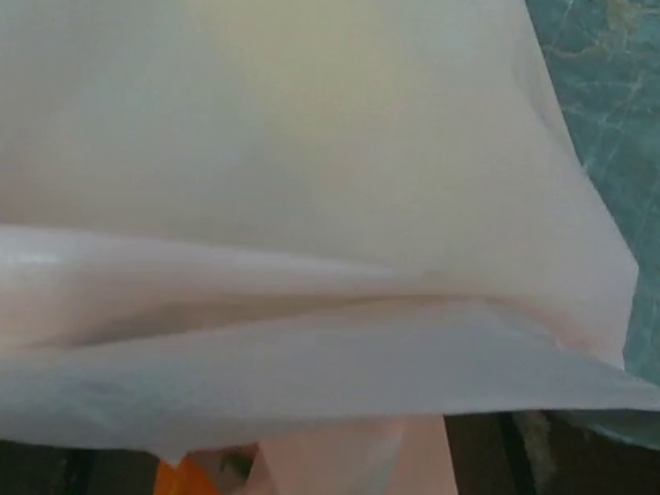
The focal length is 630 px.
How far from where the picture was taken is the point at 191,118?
17.5 centimetres

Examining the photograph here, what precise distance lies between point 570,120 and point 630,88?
0.022m

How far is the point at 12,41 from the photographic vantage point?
17.7 centimetres

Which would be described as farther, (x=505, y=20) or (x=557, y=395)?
(x=505, y=20)

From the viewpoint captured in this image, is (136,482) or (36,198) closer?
(136,482)

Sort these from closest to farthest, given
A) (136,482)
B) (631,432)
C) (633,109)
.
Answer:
(631,432), (136,482), (633,109)

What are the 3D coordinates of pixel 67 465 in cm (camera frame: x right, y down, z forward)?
(-3.4, 2.8, 8.2)

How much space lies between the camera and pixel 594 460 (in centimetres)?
6.6

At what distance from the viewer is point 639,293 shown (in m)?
0.220

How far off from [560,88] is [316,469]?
141mm

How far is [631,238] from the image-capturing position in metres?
0.216

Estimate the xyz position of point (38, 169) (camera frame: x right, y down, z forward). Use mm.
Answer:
(-84, -23, 177)

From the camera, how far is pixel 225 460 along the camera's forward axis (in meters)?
0.189

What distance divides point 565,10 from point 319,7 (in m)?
0.084

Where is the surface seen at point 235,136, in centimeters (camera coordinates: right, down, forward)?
(-2.6, -3.1, 17.4)

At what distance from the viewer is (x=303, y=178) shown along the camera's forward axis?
0.567ft

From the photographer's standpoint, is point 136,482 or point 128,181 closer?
point 136,482

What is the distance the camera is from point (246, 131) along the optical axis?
0.174 m

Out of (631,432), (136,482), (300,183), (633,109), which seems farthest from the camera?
(633,109)

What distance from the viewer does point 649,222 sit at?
0.215 metres

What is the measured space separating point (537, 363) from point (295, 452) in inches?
4.01

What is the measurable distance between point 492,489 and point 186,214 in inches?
4.21

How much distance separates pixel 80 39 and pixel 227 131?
0.170 ft
